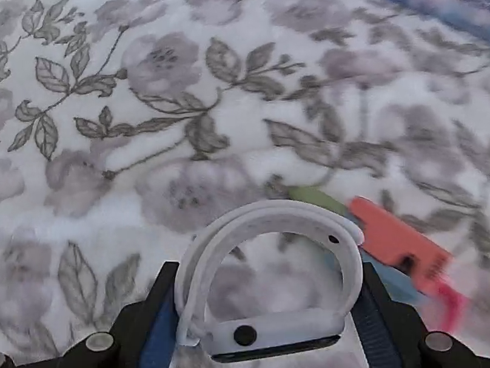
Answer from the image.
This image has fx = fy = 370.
Could a parallel gripper set to 10 cm close around the white silicone-strapped watch @ (274,332)? -> Yes.
How much distance separates the camera from the fleecy grey-and-white floral blanket @ (65,105)? [centimeters] -> 25.9 cm.
How far back from the lens is the white silicone-strapped watch @ (274,332)? [centimeters] -> 9.1 cm.
